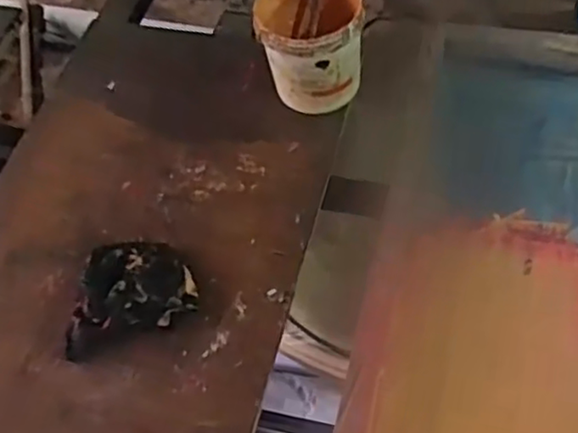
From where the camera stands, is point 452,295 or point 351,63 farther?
point 351,63

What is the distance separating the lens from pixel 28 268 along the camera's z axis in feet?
2.54

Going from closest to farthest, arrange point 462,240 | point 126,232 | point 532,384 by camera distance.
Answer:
point 532,384, point 462,240, point 126,232

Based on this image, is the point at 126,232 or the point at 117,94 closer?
the point at 126,232

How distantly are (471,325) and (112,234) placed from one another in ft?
1.40

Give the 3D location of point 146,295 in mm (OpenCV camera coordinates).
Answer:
(-150, 85, 710)

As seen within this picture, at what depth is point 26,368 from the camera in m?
0.72

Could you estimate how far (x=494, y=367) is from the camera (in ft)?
2.11

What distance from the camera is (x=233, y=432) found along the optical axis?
63.6cm

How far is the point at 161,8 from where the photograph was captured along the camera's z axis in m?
2.68

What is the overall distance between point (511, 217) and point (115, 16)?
770 millimetres

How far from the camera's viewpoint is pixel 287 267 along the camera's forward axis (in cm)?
73.0

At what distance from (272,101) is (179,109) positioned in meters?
0.12

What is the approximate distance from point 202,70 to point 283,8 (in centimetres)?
16.3

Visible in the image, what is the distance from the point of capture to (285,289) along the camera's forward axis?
2.354 ft

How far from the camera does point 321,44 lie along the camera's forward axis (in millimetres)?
762

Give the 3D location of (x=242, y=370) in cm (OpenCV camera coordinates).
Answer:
(-4.7, 16.0, 67.6)

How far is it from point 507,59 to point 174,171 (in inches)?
17.72

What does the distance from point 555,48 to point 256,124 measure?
390mm

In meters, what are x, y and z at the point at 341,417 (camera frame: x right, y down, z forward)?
(0.050, 0.188, 0.599)

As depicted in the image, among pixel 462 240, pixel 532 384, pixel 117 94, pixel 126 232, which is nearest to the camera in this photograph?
pixel 532 384

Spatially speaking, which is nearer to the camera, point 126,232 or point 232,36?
point 126,232

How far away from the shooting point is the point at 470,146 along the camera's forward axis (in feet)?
2.58
